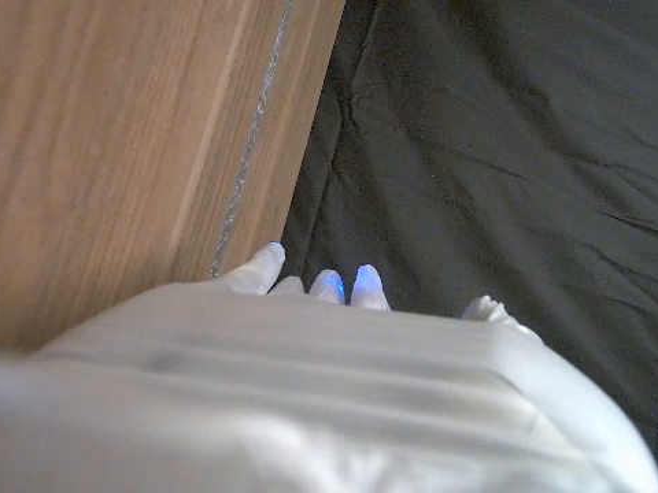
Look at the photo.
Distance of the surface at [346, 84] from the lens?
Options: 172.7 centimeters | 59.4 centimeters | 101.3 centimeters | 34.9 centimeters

59.4 centimeters

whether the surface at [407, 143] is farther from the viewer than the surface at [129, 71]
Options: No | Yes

Yes

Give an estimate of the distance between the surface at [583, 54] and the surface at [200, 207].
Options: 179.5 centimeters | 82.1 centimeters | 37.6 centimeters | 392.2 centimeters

82.1 centimeters

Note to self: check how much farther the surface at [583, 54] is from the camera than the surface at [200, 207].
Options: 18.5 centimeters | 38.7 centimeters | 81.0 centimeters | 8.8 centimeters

38.7 centimeters

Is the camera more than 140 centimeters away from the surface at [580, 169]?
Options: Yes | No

No

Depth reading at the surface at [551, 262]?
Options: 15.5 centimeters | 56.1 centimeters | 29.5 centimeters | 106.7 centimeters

56.1 centimeters

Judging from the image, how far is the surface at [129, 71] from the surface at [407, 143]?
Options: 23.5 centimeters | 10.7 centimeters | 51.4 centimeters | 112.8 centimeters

51.4 centimeters

